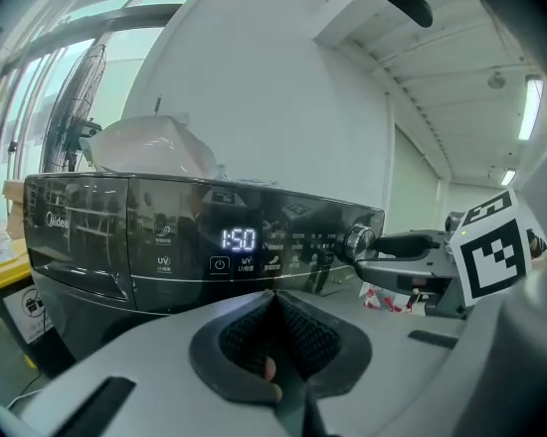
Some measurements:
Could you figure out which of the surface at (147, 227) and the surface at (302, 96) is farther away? surface at (302, 96)
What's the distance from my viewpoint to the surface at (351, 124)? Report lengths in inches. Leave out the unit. 43.9
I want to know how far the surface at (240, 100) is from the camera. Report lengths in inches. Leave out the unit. 29.6
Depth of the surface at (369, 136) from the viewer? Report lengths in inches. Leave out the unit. 48.6
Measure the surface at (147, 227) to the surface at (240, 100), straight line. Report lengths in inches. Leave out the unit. 38.1
